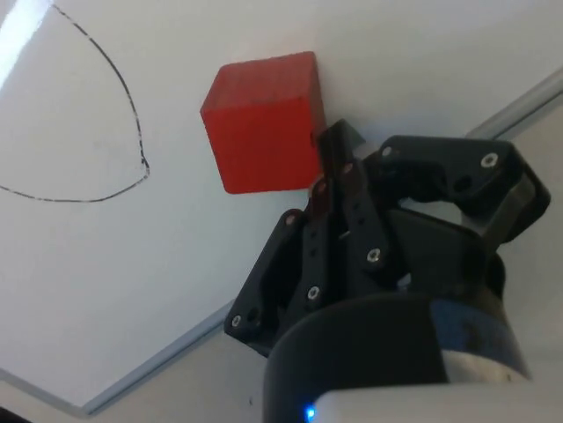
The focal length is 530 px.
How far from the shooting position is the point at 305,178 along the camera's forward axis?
0.773ft

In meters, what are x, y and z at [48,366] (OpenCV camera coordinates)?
(-0.206, 0.128, 0.476)

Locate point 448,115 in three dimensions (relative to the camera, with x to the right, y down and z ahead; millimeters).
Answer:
(85, -54, 278)

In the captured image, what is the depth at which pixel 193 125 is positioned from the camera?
29.8 cm

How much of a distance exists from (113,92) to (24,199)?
0.110 m

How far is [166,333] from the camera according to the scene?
1.401 feet

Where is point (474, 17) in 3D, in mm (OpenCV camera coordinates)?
(87, -92, 245)

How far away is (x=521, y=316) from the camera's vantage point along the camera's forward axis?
14.70 inches

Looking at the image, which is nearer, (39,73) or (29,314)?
(39,73)

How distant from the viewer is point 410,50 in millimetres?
258

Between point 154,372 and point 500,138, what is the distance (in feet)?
1.106

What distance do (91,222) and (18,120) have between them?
0.079 metres

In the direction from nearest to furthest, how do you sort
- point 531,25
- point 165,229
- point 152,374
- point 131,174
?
point 531,25 → point 131,174 → point 165,229 → point 152,374

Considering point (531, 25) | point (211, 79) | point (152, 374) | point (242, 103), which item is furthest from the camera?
point (152, 374)

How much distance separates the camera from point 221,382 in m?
0.471

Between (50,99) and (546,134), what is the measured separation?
0.268m

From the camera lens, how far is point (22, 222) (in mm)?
363

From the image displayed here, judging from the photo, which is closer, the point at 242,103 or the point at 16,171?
the point at 242,103

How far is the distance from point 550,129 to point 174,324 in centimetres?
29.2

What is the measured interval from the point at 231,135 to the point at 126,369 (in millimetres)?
313

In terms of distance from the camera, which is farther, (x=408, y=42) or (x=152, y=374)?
(x=152, y=374)

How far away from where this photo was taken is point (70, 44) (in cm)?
27.6

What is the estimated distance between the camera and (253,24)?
0.847ft
